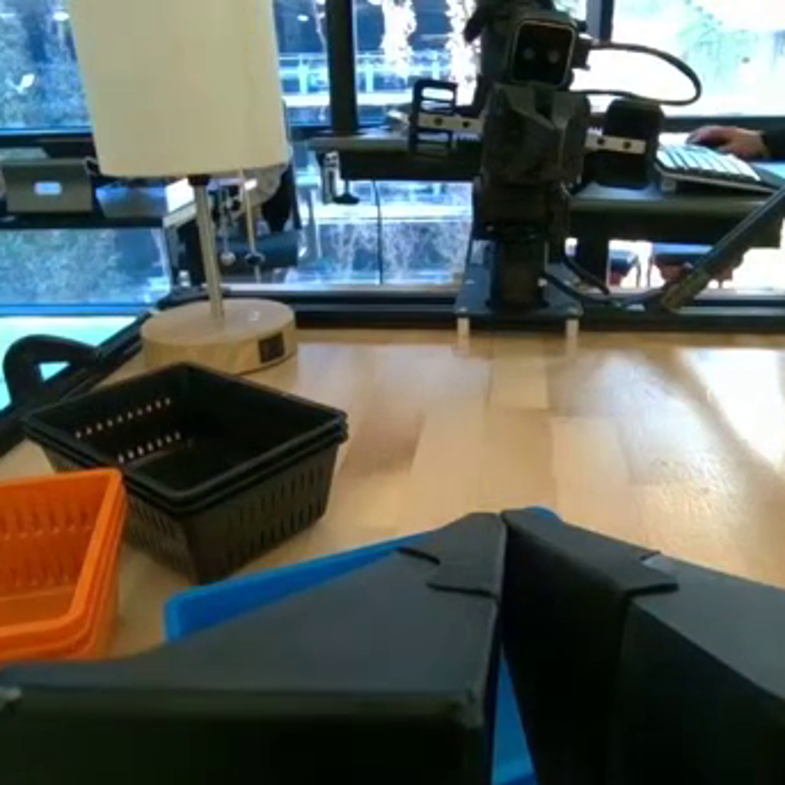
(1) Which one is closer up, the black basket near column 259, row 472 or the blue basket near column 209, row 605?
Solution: the blue basket
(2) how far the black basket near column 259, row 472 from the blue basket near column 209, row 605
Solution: 0.123 m
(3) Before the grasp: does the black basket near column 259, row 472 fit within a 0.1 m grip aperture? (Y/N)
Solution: N
